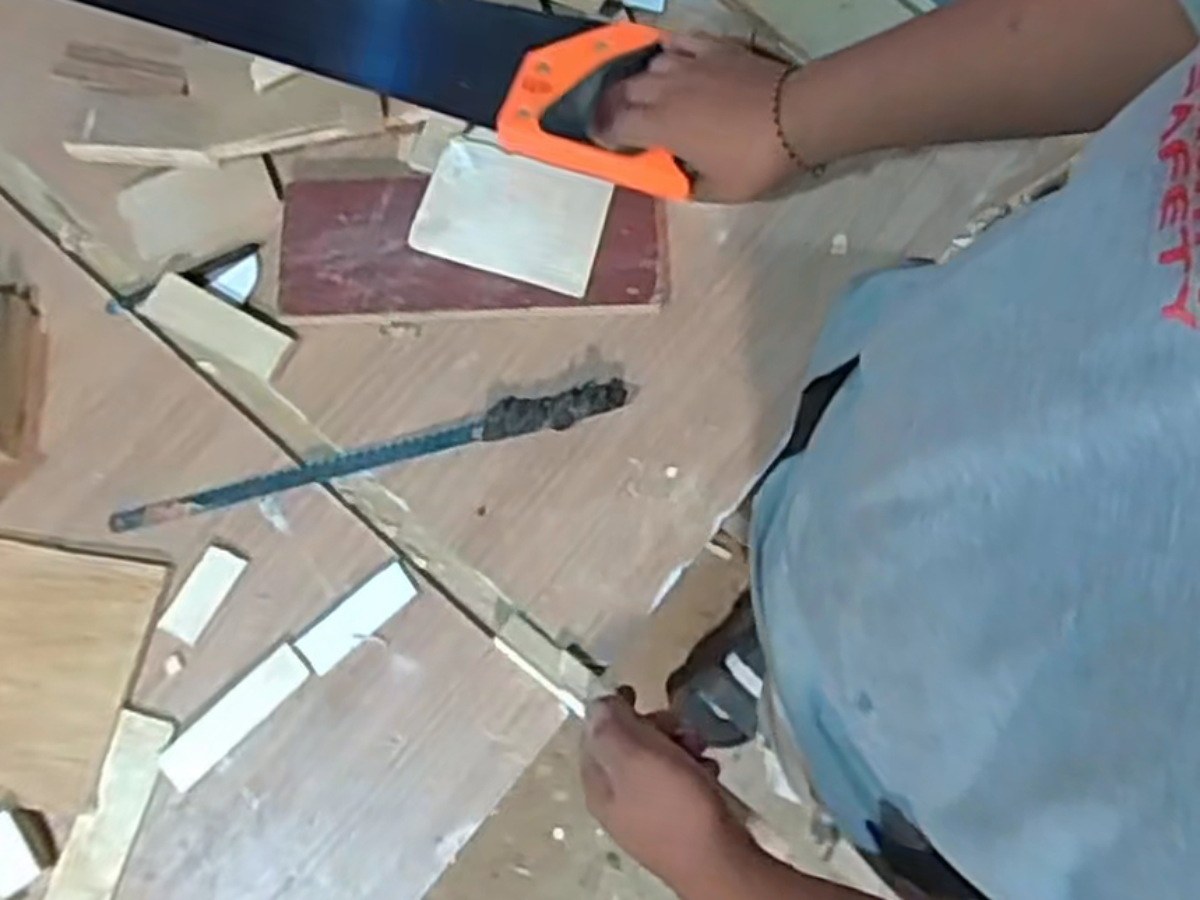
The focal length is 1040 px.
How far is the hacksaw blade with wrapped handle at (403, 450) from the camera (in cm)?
63.4
